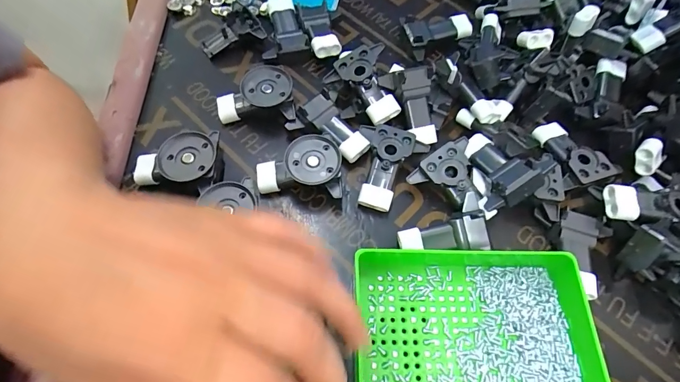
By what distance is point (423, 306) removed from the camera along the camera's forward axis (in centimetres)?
25.0

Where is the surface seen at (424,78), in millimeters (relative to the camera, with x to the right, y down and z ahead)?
(69, -93, 303)

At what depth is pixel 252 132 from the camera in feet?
1.039

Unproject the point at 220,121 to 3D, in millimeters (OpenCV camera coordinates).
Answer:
(-103, -60, 316)

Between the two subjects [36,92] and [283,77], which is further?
[283,77]

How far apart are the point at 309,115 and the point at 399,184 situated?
0.094 metres

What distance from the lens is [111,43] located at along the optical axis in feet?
5.185

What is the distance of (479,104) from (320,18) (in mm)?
176

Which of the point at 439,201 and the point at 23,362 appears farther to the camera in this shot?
the point at 439,201

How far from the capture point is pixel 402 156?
28.7 centimetres

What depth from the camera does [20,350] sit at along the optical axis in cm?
11.7

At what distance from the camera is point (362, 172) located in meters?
0.309

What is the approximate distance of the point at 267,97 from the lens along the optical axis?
0.304 m

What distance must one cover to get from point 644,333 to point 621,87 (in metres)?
0.221

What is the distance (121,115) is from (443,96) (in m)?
0.276

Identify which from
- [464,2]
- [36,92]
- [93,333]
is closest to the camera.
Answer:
[93,333]

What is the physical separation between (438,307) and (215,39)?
1.028 ft

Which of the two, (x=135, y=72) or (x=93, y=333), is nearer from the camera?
(x=93, y=333)

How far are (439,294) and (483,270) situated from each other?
0.120 feet

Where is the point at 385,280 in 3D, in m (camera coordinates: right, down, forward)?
(0.032, 0.063, 0.257)

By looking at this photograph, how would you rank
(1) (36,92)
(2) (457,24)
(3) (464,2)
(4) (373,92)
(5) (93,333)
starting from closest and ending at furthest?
(5) (93,333), (1) (36,92), (4) (373,92), (2) (457,24), (3) (464,2)

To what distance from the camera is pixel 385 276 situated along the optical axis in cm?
25.8

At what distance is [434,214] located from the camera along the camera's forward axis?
0.959 feet
